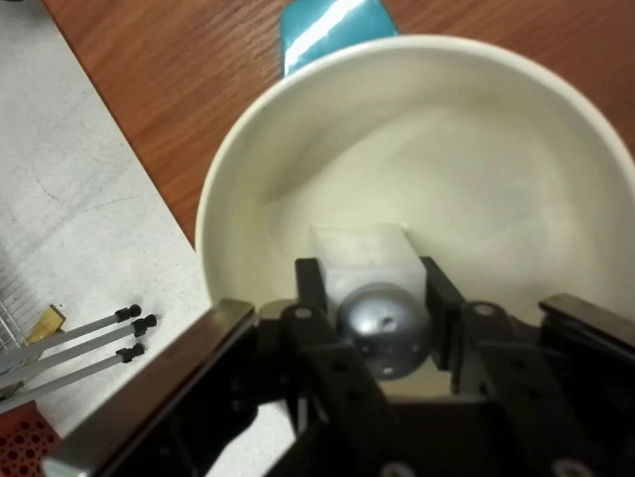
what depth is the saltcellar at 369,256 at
about 158 mm
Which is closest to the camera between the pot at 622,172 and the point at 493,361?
the point at 493,361
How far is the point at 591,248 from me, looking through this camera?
about 161 mm
